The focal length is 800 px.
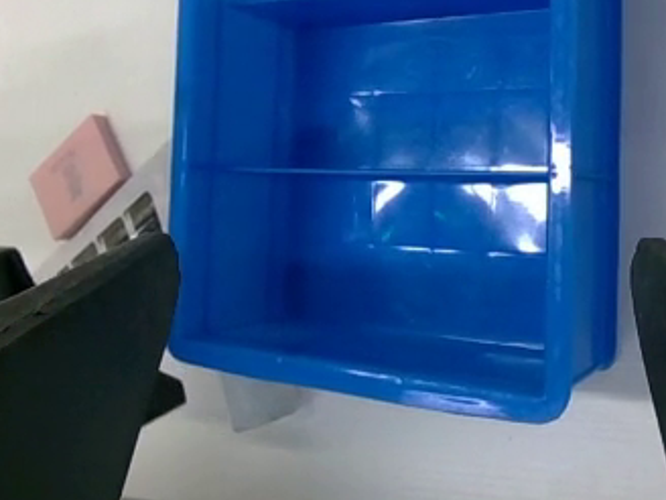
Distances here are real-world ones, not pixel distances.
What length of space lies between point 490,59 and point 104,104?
278 millimetres

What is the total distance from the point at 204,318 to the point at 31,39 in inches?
11.87

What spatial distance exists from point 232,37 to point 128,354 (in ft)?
0.94

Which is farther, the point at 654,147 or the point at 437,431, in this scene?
the point at 437,431

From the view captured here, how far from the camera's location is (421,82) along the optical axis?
1.305ft

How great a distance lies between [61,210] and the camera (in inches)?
21.58

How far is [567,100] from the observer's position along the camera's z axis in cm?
27.5

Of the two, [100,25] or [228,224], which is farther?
[100,25]

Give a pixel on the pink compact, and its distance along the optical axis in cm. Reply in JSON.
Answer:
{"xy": [78, 173], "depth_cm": 53.9}

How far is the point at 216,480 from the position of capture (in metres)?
0.49

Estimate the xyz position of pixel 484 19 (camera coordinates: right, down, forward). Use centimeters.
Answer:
(7.4, -11.3, 37.6)

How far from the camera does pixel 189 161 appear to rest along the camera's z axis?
38.3cm

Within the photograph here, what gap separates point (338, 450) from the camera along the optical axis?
443 millimetres

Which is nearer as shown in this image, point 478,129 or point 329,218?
point 478,129

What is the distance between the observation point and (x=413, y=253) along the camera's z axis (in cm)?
40.6

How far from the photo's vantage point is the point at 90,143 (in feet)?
1.75

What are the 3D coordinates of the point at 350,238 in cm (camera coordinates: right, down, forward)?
(1.0, -0.7, 42.7)

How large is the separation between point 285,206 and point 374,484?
0.15m
